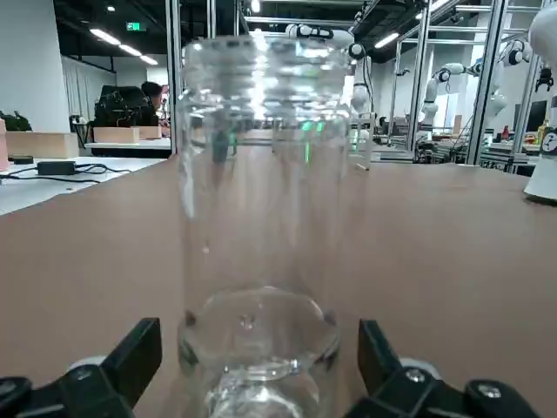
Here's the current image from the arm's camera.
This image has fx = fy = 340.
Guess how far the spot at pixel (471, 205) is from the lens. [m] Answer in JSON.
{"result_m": 0.632}
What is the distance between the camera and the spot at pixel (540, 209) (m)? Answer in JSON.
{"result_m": 0.620}
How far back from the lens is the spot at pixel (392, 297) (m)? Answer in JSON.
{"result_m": 0.287}
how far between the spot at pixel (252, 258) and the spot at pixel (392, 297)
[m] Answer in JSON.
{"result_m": 0.182}
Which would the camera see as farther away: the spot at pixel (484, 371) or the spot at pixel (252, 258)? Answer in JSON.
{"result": "spot at pixel (484, 371)"}
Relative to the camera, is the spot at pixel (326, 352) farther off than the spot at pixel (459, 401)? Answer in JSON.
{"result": true}
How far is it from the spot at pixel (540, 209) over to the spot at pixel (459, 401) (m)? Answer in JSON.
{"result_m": 0.686}
